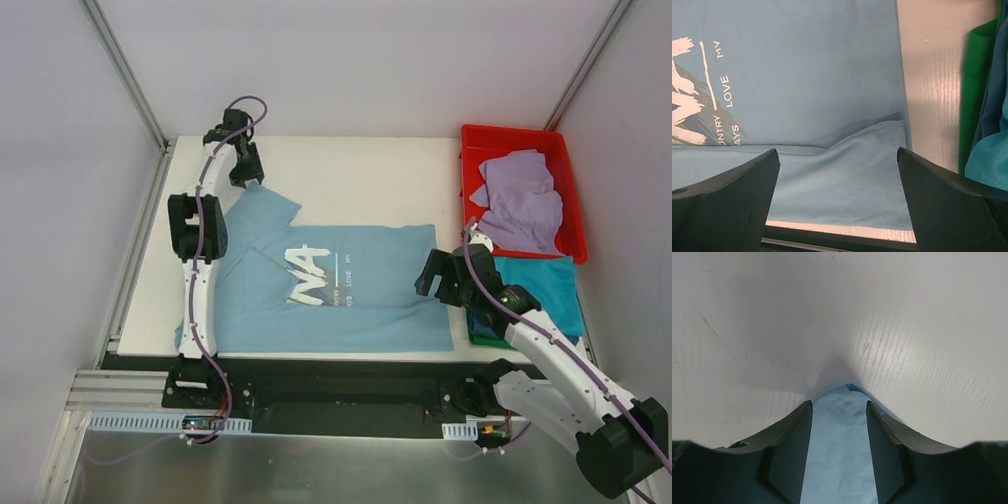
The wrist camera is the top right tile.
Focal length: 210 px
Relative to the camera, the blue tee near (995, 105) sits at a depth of 0.159 metres.
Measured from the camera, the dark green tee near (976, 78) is 0.181 metres away.
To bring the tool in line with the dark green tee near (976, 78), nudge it right.
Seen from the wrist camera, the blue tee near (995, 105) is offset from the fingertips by 0.123 metres to the right.
